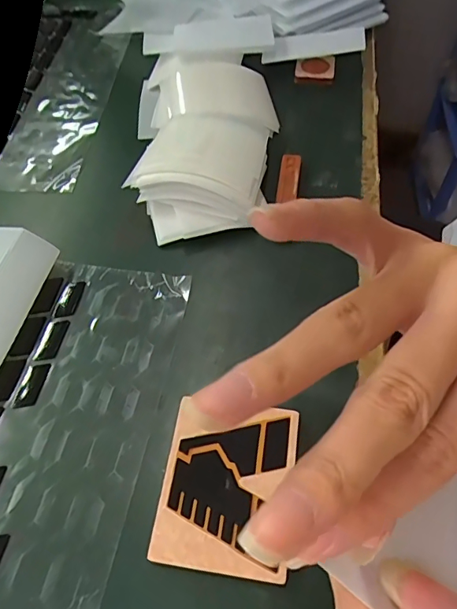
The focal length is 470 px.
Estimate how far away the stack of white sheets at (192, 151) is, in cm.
31.1
